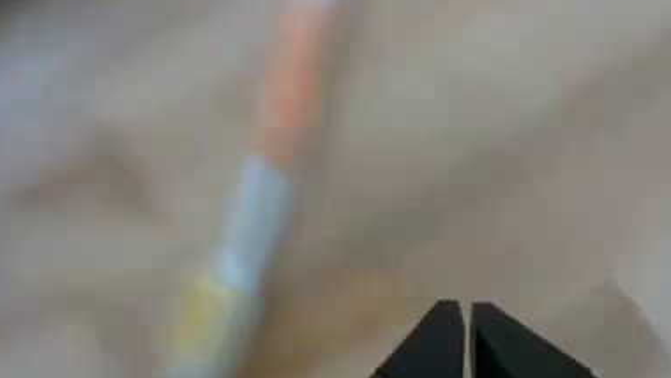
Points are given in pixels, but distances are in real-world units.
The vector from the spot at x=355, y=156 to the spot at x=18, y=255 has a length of 0.099 meters.
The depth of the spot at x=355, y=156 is 0.165 meters.
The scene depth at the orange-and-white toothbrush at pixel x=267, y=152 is 0.169 meters.
